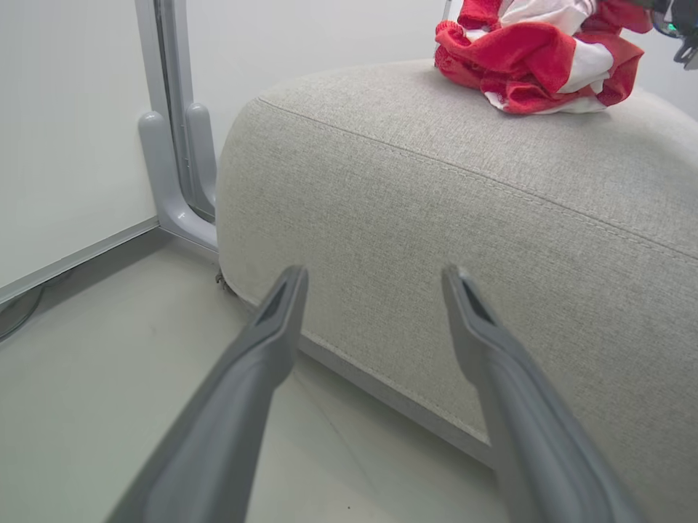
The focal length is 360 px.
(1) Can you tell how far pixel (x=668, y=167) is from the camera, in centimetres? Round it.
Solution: ~24 centimetres.
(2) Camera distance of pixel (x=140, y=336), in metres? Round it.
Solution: ~0.53 metres.
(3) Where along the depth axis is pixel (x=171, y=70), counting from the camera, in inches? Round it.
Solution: ~21 inches.
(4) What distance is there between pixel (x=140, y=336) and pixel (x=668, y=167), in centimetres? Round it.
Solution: ~63 centimetres.
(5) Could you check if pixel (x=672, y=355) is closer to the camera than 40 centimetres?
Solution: Yes.
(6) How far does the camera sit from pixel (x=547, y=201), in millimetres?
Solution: ~226 millimetres.
